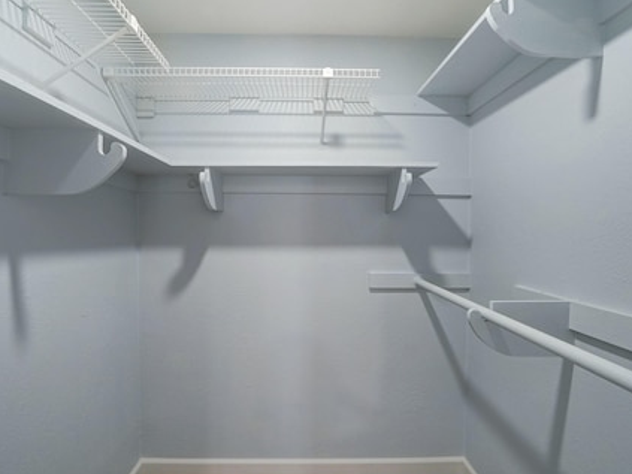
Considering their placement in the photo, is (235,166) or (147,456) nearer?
(235,166)

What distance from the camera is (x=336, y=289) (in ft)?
5.52

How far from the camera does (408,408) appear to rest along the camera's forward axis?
67.1 inches

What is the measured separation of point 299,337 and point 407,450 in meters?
0.75

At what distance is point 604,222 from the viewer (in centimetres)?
94

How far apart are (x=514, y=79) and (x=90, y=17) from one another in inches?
58.0

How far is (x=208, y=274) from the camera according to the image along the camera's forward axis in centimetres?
166

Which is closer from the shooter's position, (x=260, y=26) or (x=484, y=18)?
(x=484, y=18)

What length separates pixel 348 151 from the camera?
1.67 meters

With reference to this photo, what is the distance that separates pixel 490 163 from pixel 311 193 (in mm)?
782

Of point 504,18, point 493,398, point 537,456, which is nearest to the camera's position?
point 504,18

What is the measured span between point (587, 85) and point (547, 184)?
298 millimetres

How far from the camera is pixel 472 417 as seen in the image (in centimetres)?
165

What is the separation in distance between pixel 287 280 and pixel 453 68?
1.13 m

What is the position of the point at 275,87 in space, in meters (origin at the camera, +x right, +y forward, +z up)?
(-0.18, 1.54, 0.66)

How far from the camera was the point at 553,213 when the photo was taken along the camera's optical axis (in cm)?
112

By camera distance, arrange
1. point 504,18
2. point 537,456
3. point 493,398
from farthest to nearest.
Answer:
1. point 493,398
2. point 537,456
3. point 504,18

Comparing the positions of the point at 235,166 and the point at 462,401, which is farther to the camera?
the point at 462,401

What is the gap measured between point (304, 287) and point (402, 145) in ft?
2.69

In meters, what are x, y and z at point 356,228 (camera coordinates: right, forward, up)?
(0.19, 1.68, 0.04)

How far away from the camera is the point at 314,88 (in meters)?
1.55

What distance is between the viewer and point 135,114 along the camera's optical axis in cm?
161

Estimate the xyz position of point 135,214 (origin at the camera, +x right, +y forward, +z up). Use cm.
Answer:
(-85, 162, 11)
